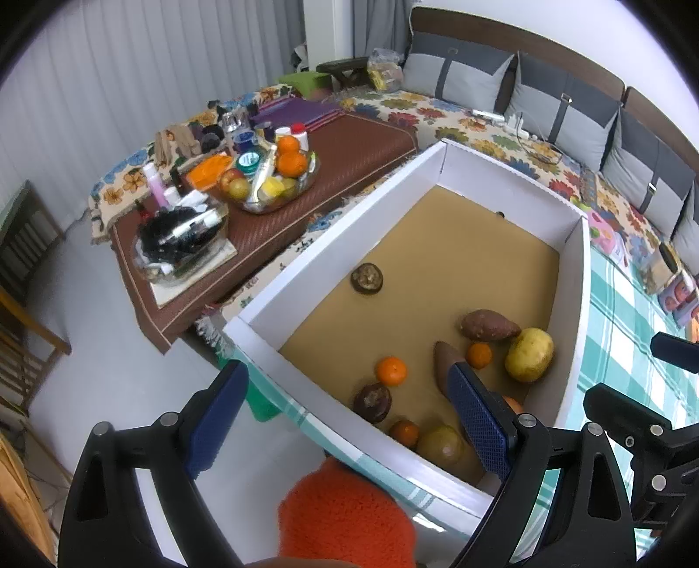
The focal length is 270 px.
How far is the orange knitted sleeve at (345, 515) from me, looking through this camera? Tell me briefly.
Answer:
Roughly 6.6 in from the viewpoint.
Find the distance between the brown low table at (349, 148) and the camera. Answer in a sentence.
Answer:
I'd estimate 28.8 in.
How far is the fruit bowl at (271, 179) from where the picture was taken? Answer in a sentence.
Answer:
The depth is 20.3 in.
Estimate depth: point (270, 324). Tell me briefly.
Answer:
Maybe 10.7 in.
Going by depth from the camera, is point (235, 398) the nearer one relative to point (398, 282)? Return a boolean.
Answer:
True
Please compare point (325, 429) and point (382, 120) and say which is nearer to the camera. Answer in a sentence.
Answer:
That's point (325, 429).
